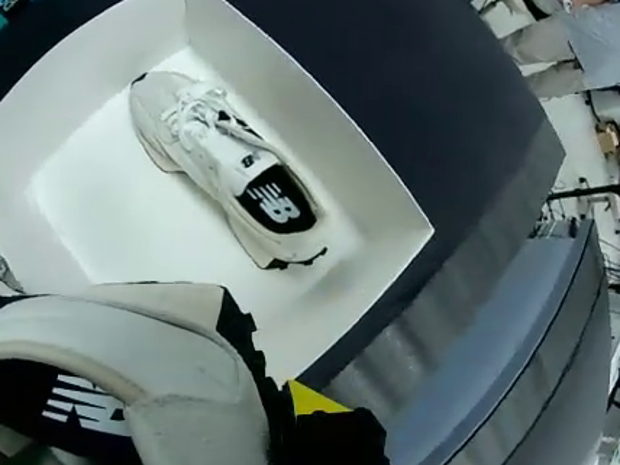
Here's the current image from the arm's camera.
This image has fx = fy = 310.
Looking through the camera, the surface at column 359, row 223 is about 15.2in away.
In this image, the depth of the white shoebox @ column 339, row 144 is roughly 11.4in.
The surface at column 386, row 252 lies at roughly 12.0in from the camera.
